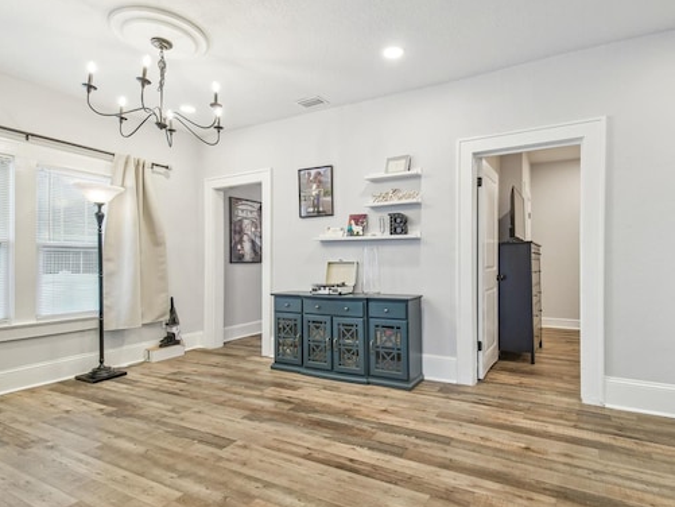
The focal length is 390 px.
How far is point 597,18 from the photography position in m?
2.60

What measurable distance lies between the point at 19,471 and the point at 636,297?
13.5 feet

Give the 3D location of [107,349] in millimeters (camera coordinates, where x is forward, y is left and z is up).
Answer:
(4397, 2487, -1052)

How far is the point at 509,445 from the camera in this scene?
2.29m

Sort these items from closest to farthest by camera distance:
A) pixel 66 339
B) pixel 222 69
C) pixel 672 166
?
pixel 672 166 → pixel 222 69 → pixel 66 339

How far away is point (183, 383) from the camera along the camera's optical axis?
3755 mm

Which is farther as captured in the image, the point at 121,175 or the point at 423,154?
the point at 121,175

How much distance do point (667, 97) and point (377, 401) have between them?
10.3ft

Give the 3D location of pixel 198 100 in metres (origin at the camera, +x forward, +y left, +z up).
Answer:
(4.10, 1.40, 1.55)

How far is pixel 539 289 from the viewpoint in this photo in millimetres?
4723

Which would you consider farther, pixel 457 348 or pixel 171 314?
pixel 171 314

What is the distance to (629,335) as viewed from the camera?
2.79 meters

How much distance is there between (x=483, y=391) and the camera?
10.6ft

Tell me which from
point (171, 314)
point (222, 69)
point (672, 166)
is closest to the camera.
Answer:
point (672, 166)

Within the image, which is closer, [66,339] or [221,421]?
[221,421]

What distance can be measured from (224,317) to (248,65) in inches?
138

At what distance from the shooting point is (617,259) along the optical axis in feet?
9.33

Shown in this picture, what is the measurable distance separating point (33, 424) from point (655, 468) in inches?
157

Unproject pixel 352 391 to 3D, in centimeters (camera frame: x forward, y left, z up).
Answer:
(337, -14, -120)

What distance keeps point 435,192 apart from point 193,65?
7.76ft

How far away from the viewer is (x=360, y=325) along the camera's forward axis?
3.58 m

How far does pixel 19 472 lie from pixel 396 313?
8.69 feet

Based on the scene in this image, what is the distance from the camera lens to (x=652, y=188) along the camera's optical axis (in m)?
2.73
